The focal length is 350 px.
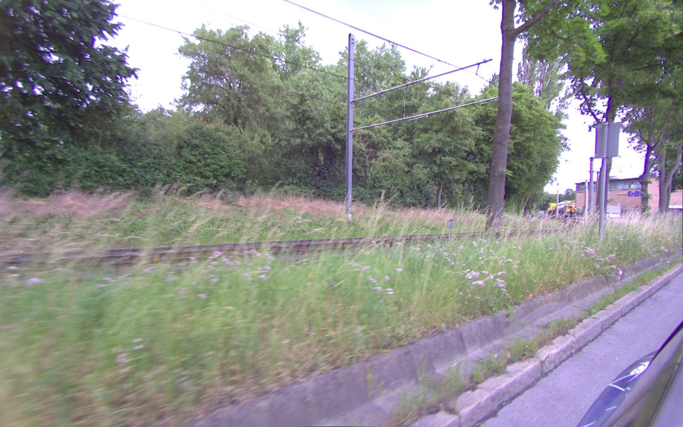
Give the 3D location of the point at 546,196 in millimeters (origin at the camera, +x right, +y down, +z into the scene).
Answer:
(36165, -2063, 60997)

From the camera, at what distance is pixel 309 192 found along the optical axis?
21796 millimetres

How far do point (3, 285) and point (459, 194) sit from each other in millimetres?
30671

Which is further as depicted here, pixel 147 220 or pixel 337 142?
pixel 337 142

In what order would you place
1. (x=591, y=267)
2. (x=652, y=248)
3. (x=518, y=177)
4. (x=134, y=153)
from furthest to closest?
1. (x=518, y=177)
2. (x=134, y=153)
3. (x=652, y=248)
4. (x=591, y=267)

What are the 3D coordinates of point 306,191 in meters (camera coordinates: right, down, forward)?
(-1.85, -1.09, 21.82)

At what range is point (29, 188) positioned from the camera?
12.8 meters

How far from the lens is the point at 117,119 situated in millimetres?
14453

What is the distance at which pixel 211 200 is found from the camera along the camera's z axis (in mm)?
17027

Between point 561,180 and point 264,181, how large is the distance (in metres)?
69.3

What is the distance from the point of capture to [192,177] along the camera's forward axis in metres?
16.8

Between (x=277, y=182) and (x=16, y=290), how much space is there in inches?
692

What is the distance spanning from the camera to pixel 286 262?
9888 mm

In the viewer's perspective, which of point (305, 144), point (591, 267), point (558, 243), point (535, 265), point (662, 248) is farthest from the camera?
point (305, 144)

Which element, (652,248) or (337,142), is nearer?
(652,248)

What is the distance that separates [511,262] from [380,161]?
66.3 ft

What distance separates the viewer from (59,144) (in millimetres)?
13404

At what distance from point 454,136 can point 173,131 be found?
20188mm

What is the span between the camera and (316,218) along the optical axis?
1814 centimetres

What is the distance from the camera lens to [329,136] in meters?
20.6

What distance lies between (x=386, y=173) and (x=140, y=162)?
15.3 meters

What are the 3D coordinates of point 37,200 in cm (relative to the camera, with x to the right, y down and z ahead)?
(-1074, -31, 1267)

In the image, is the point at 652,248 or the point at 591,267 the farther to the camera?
the point at 652,248
